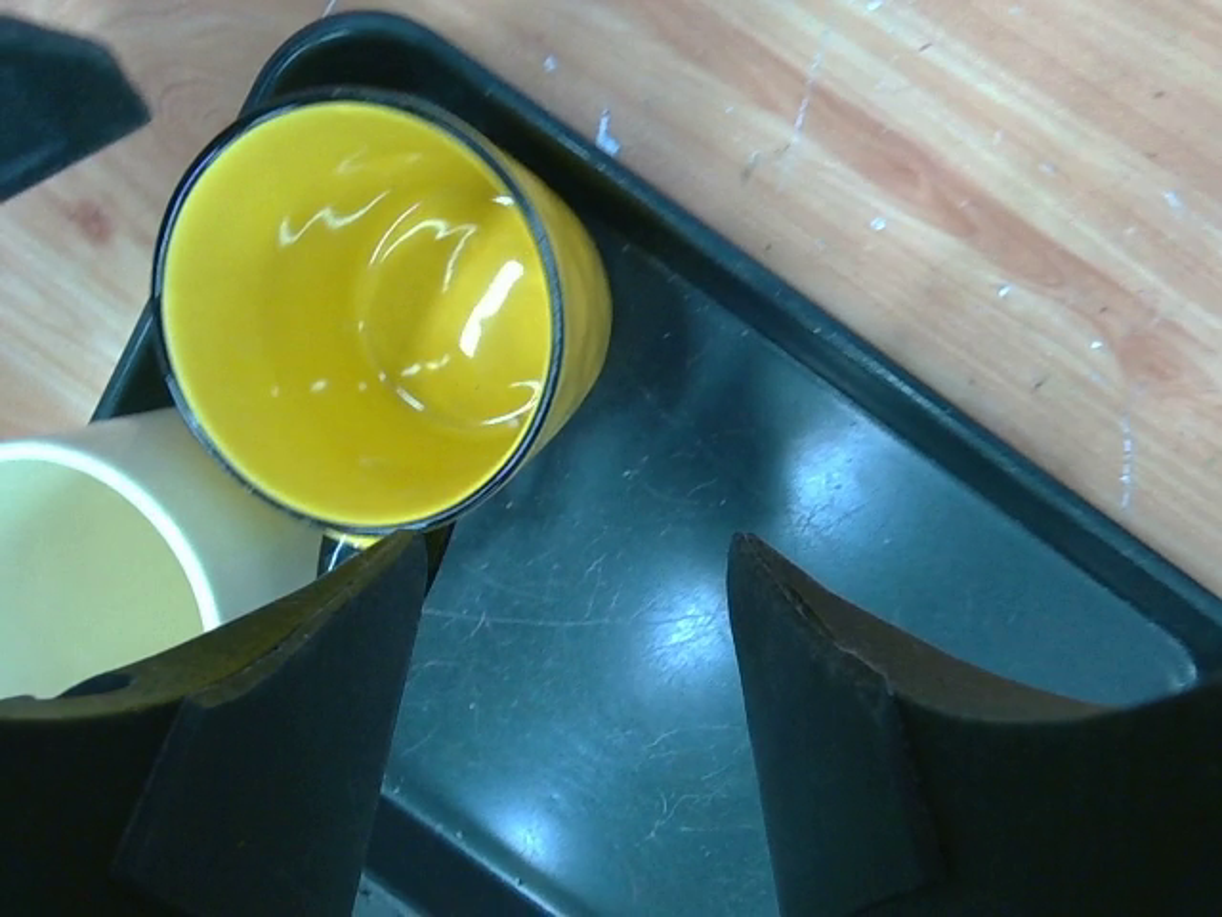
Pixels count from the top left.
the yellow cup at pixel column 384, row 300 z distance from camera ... 8.1 inches
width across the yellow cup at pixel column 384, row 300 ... 3.4 inches
